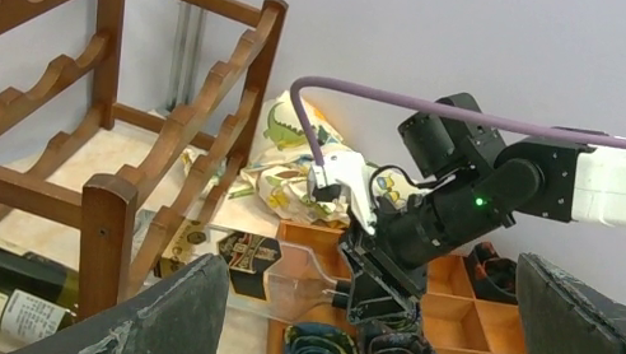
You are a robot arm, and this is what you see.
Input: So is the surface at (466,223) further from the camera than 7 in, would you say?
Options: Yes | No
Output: Yes
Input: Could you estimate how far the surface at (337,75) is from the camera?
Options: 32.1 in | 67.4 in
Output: 32.1 in
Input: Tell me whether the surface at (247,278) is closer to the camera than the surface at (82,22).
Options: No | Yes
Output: Yes
